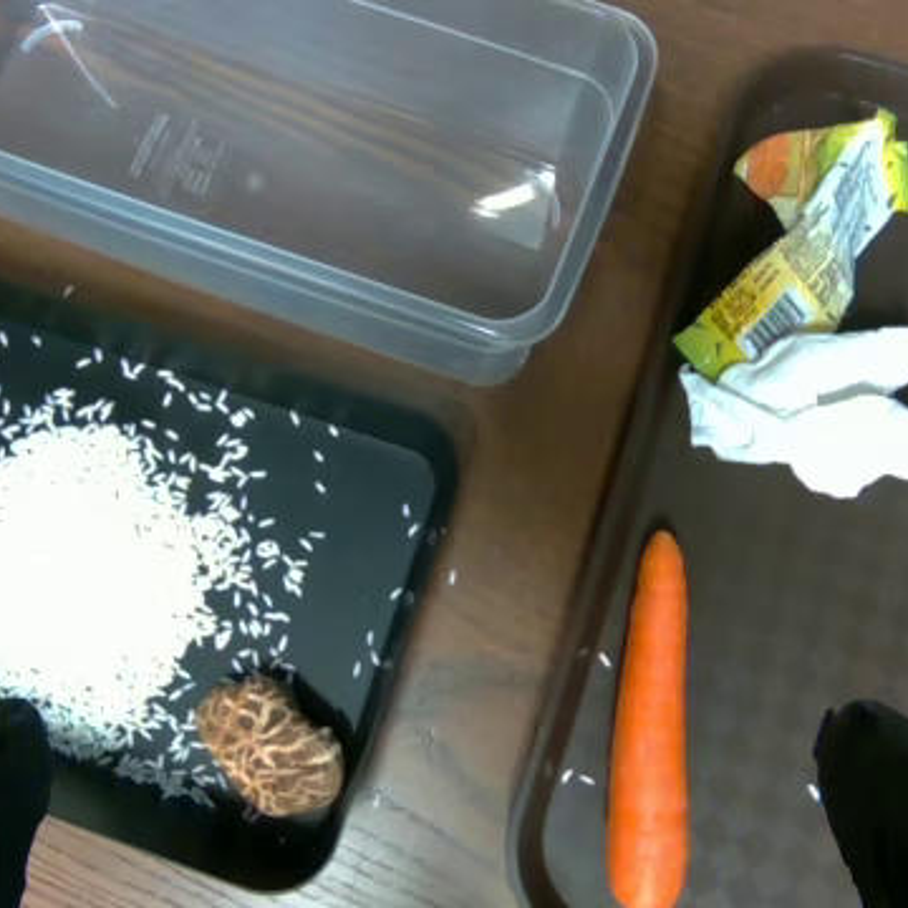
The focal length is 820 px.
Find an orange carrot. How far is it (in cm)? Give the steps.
Location: (649, 833)
Edge pixels: (616, 720), (684, 720)
Size in the image = 684 - 616 = 68 px
Real size: about 2.6 cm
Depth = focal length * real size / size in the image = 820 * 2.6 / 68 = 31.4 cm
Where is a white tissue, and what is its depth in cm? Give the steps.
Location: (800, 412)
Edge pixels: (840, 335), (874, 477)
Size in the image = sqrt((874 - 840)^2 + (477 - 335)^2) = 146 px
Real size: about 5.9 cm
Depth = focal length * real size / size in the image = 820 * 5.9 / 146 = 33.1 cm
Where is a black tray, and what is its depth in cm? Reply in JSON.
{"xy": [268, 856], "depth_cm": 32.0}
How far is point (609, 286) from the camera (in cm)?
37.3
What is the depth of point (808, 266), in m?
0.331
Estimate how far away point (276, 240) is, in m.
0.381
